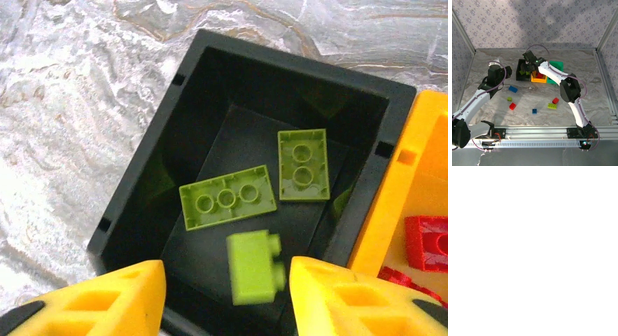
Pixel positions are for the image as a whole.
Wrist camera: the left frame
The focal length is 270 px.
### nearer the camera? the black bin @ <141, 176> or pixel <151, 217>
The black bin @ <141, 176> is the nearer one.

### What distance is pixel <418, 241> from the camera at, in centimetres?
About 16.1 centimetres.

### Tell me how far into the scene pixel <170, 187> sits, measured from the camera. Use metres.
About 0.184 metres.

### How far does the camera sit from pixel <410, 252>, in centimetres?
Roughly 16.9 centimetres from the viewpoint.

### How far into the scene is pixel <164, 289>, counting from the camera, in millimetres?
Roughly 92 millimetres.

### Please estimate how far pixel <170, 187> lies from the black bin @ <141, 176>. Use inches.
Straight line: 1.5 inches.

